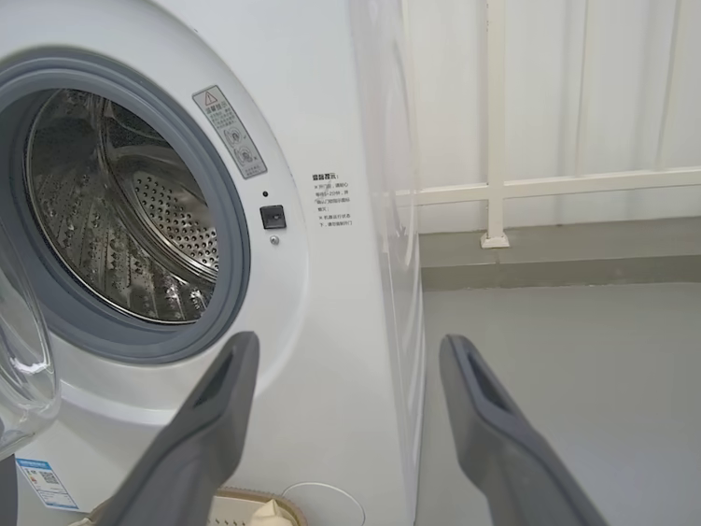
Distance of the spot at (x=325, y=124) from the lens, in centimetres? 34.9cm.
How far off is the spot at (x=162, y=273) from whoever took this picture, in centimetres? 78.2cm, roughly.
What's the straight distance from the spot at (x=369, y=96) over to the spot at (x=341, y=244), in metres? The distance is about 0.120m.
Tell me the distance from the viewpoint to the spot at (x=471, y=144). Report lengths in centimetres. Around 111.1cm.
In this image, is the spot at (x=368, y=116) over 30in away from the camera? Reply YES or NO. NO
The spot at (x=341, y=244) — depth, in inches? 15.3in.
